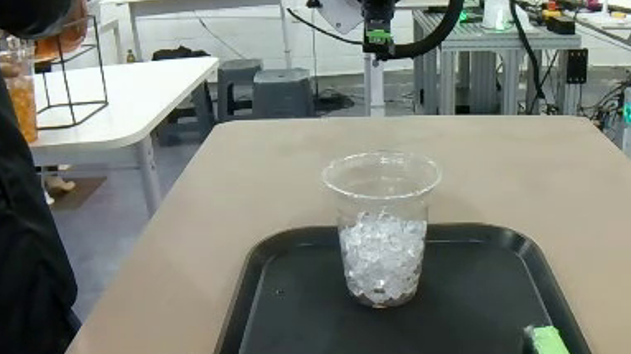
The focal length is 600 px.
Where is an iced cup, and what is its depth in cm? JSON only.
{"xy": [379, 228], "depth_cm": 43.0}
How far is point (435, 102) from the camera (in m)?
2.672
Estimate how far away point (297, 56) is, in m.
3.734
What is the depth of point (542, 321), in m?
0.446
